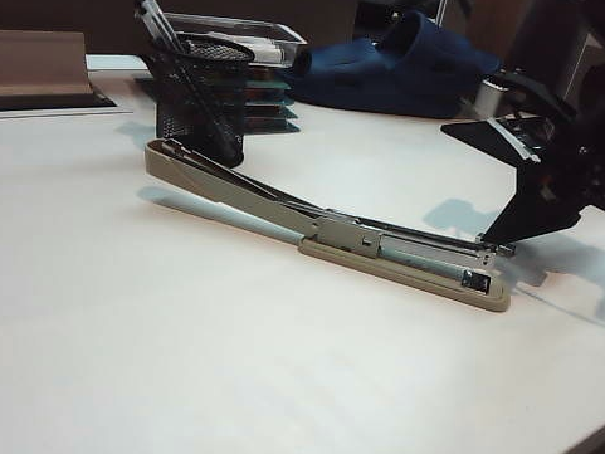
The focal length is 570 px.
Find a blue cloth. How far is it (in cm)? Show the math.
Location: (398, 69)
Edges: (388, 114), (397, 21)
Size in the image = √((397 − 388)² + (114 − 21)²) = 93 px
Actual size ≈ 12.9 cm
Depth = focal length × actual size / size in the image = 570 × 12.9 / 93 = 79.1 cm
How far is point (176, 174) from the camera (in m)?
0.440
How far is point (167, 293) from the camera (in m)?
0.364
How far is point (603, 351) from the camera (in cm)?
39.4
